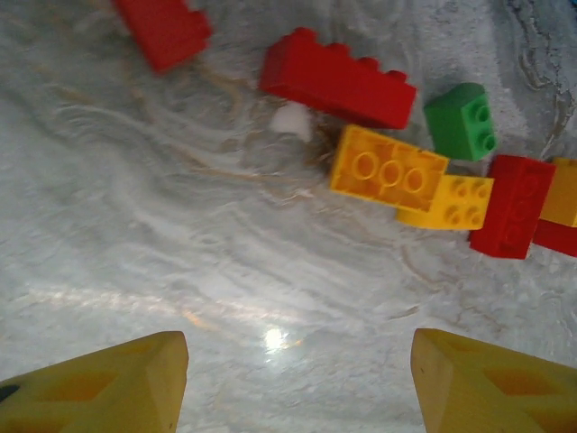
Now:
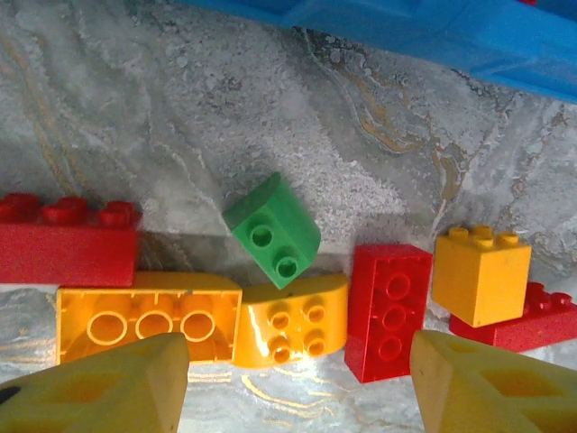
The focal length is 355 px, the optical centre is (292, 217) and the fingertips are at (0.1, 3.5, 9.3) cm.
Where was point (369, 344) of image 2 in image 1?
[505, 226]
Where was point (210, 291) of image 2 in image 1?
[431, 153]
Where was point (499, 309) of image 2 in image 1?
out of view
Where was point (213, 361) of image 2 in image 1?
[417, 210]
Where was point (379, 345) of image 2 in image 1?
[507, 230]
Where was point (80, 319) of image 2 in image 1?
[352, 154]
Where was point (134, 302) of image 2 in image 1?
[383, 151]
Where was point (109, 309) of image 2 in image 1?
[370, 151]
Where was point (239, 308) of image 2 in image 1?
[443, 172]
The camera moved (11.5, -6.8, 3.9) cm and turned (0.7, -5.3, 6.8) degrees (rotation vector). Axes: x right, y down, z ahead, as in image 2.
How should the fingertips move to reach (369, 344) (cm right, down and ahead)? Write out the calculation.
In image 1: (505, 226)
Lens distortion: small
Corrected for the turn = (505, 226) rotated by (-0.7, 5.3, -6.8) degrees = (552, 202)
Disparity in x = 552 - 369 = 183 px
Pixels from centre = 552 - 292 = 260 px
Depth = (focal length · move right - pixels from centre · move ahead) / disparity = (355 · 11.5 - 260 · 3.9) / 183 = (4082.5 - 1014) / 183 = 3068.5 / 183 = 16.8 cm
Right of the camera = (x - centre x) · depth / focal length = (369 - 292) · 16.8 / 355 = 3.6 cm
Down from the camera = (y - centre y) · depth / focal length = (344 - 217) · 16.8 / 355 = 6.0 cm
Offset = (right, down, depth) - fingertips = (3.6, 6.0, 16.8) - (0.1, 3.5, 9.3) = (3.5, 2.5, 7.5) cm
Between the fingers? no
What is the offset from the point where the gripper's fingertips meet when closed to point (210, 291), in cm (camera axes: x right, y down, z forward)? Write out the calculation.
In image 1: (431, 153)
Lens distortion: small
Corrected for the turn = (431, 153) rotated by (-0.7, 5.3, -6.8) degrees = (461, 136)
Disparity in x = 461 - 210 = 251 px
Pixels from centre = 461 - 292 = 169 px
Depth = (focal length · move right - pixels from centre · move ahead) / disparity = (355 · 11.5 - 169 · 3.9) / 251 = (4082.5 - 659.1) / 251 = 3423.4 / 251 = 13.6 cm
Right of the camera = (x - centre x) · depth / focal length = (210 - 292) · 13.6 / 355 = -3.1 cm
Down from the camera = (y - centre y) · depth / focal length = (291 - 217) · 13.6 / 355 = 2.8 cm
Offset = (right, down, depth) - fingertips = (-3.1, 2.8, 13.6) - (0.1, 3.5, 9.3) = (-3.2, -0.7, 4.3) cm
Between the fingers? no
